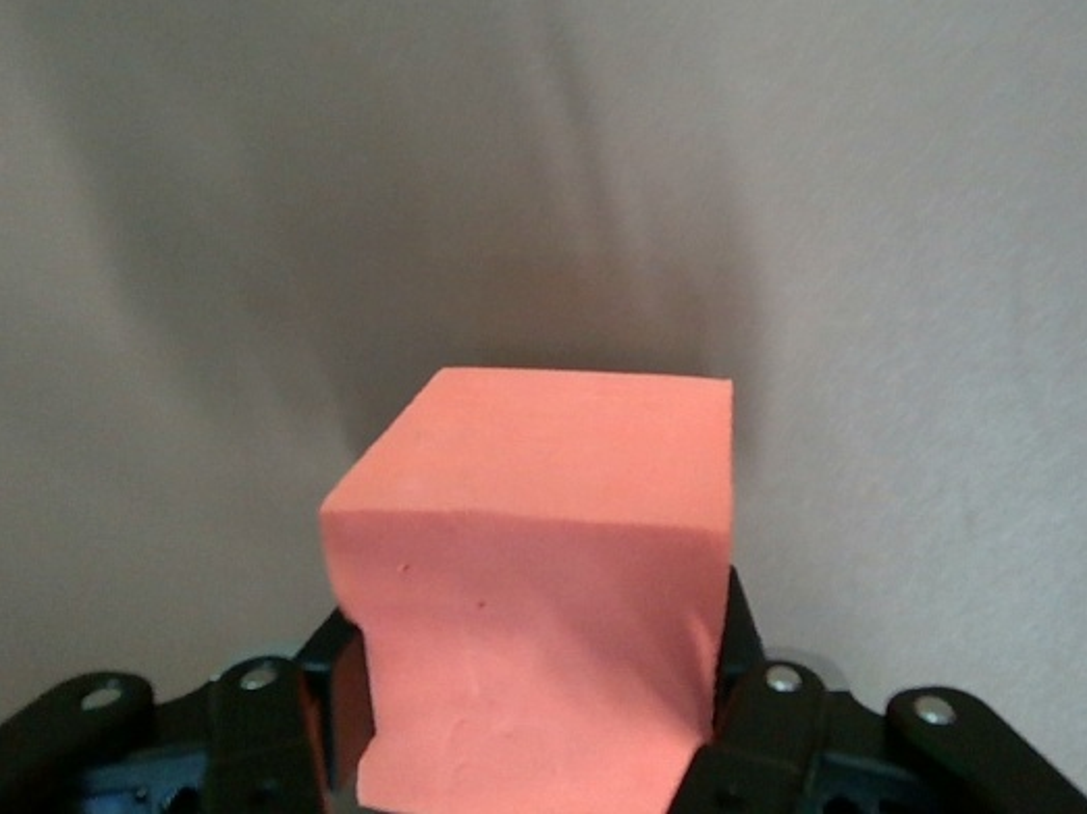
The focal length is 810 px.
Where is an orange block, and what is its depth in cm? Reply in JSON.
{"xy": [528, 534], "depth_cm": 11.0}
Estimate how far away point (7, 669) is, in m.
0.223
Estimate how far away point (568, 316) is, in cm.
17.5
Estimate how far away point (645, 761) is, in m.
0.119
